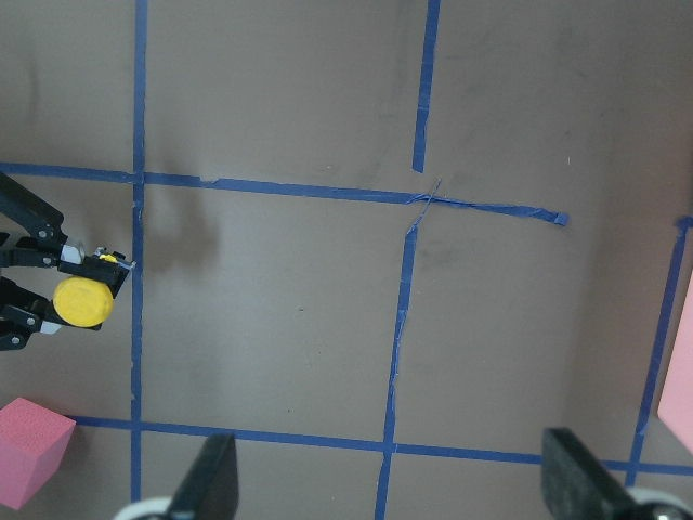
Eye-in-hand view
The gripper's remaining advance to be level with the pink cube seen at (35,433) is 0.272 meters.
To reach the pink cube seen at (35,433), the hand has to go left.
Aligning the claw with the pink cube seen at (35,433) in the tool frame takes 0.295 meters left and 0.125 meters down.
